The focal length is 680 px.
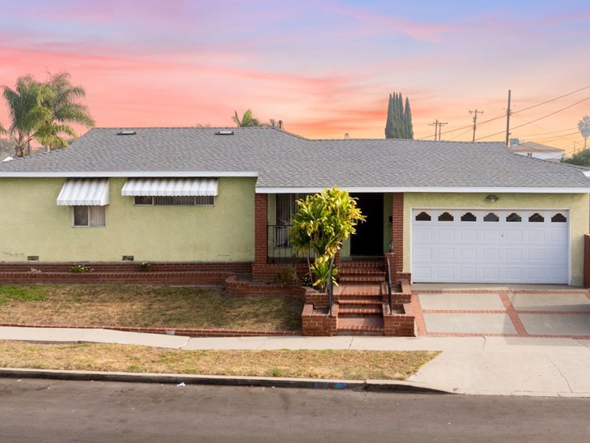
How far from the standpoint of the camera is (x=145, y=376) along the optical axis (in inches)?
467

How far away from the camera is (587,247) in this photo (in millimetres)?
18360

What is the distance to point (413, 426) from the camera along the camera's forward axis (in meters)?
9.40

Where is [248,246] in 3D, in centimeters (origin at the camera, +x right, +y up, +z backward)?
(-138, -74, -2012)

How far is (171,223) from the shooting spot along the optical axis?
20.3 m

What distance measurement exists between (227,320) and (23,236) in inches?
317

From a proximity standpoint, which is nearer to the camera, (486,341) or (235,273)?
(486,341)

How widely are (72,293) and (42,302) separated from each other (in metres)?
0.85

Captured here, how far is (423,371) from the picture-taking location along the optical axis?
12014 millimetres

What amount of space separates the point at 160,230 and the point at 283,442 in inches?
491

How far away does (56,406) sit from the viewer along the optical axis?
1047cm

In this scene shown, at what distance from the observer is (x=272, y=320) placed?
16219 millimetres

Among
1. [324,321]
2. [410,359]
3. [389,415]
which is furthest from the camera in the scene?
[324,321]

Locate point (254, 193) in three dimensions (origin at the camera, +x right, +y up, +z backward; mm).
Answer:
(-1174, 798, -19923)

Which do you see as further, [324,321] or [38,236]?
[38,236]

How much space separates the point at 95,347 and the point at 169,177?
7335 millimetres

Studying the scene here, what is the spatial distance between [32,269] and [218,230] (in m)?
5.62

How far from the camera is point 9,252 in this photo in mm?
20747

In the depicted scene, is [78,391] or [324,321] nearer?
[78,391]

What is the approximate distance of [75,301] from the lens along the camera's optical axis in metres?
18.1

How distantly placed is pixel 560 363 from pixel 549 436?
3878 mm

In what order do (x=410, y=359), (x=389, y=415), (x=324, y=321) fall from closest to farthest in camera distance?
(x=389, y=415) < (x=410, y=359) < (x=324, y=321)

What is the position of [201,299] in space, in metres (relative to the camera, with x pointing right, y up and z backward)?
(-2.44, -2.04, -17.94)
